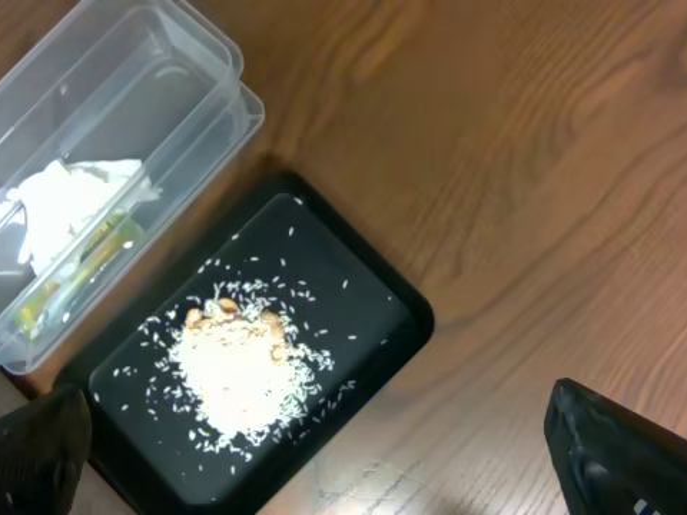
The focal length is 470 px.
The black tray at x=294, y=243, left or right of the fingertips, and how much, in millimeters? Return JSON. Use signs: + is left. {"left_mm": 14}
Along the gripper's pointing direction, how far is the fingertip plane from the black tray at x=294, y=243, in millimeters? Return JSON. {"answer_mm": 308}
